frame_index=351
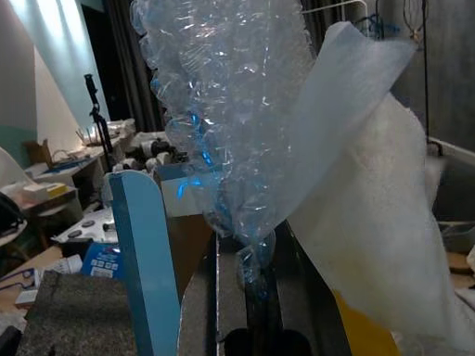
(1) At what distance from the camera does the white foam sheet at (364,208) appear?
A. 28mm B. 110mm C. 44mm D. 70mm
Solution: B. 110mm
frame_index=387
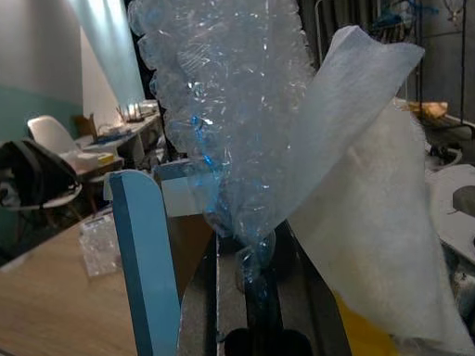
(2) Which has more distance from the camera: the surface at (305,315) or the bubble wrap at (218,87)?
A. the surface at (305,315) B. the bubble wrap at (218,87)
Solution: B. the bubble wrap at (218,87)
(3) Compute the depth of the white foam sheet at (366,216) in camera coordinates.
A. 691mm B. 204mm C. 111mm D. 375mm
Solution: C. 111mm
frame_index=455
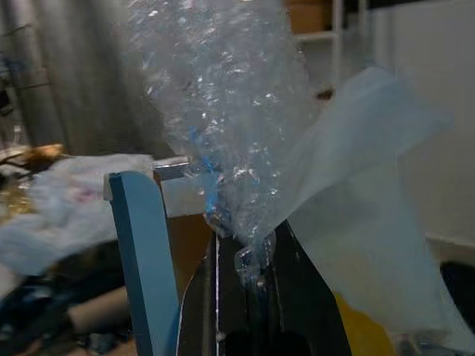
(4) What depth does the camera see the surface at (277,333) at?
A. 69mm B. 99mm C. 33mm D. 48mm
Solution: A. 69mm
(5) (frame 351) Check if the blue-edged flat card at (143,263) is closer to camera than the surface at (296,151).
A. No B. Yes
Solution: A. No
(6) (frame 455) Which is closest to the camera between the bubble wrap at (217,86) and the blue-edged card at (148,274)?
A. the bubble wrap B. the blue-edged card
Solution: B. the blue-edged card
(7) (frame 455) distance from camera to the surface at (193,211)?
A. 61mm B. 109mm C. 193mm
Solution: B. 109mm
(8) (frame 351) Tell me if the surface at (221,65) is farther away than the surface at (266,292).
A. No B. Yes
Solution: B. Yes
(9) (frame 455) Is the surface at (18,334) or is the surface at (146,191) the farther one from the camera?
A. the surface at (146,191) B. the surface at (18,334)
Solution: B. the surface at (18,334)
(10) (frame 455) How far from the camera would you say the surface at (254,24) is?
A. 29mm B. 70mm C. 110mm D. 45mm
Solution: C. 110mm
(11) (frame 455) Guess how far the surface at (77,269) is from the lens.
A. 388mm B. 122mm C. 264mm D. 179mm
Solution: A. 388mm
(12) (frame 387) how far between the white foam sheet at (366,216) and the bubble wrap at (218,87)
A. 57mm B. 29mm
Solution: A. 57mm
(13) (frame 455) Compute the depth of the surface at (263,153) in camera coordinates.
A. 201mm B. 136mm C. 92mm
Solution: C. 92mm
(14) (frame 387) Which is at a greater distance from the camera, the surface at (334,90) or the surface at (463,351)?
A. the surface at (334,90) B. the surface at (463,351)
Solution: B. the surface at (463,351)
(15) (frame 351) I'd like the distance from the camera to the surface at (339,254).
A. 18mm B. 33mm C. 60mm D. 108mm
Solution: D. 108mm
